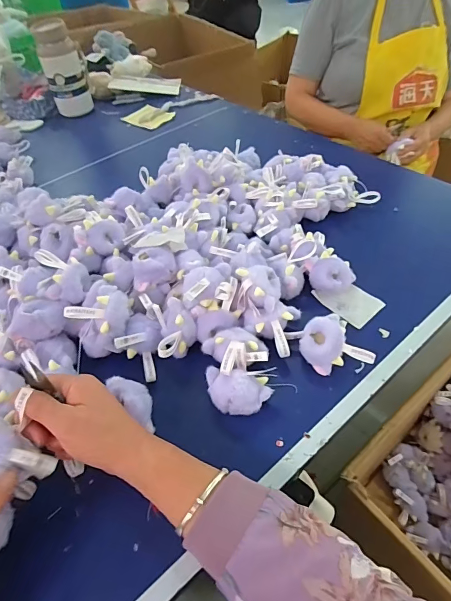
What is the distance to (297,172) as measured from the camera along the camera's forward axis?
69.2 cm

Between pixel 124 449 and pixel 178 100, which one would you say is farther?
pixel 178 100

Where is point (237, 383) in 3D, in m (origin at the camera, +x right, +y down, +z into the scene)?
(0.013, 0.091, 0.423)

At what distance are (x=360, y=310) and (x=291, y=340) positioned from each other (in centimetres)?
11.3

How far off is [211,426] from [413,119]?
95.0cm

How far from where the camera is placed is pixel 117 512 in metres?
0.38

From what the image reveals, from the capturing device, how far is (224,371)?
0.42 meters

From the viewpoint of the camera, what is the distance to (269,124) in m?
1.01

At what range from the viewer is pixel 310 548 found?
30.1 centimetres

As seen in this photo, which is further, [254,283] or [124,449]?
[254,283]

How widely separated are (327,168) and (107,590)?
0.68 m

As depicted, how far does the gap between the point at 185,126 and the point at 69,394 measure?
2.679 ft

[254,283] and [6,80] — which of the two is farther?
[6,80]

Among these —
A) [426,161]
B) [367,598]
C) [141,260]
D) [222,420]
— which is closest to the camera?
[367,598]

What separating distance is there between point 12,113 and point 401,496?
1.33 m

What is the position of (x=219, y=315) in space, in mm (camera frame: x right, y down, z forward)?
(-7, 19, 482)

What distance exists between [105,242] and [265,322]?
26.3cm

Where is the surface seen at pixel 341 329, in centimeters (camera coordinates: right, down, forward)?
(14.1, 3.5, 46.8)

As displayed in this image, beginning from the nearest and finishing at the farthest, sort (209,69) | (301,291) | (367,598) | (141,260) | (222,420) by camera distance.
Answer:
(367,598) < (222,420) < (141,260) < (301,291) < (209,69)

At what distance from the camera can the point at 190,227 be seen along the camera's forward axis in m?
0.56

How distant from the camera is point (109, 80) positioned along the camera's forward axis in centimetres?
108.1

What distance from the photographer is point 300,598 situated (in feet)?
0.95

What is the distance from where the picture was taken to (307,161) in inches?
27.49
